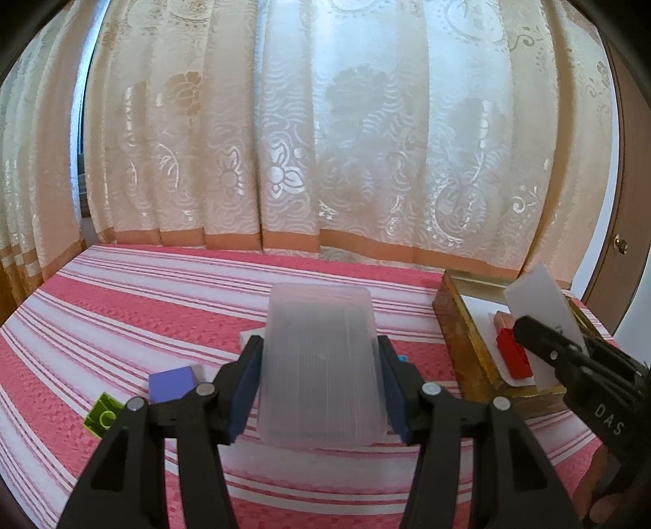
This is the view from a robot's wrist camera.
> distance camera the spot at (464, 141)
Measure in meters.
The depth is 0.281 m.
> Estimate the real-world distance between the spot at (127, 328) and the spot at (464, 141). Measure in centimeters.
Roughly 50.0 cm.
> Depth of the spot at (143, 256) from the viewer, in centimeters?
Estimated at 34.5 cm.
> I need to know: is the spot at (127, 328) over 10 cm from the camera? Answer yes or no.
Yes
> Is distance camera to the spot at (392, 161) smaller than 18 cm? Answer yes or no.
No
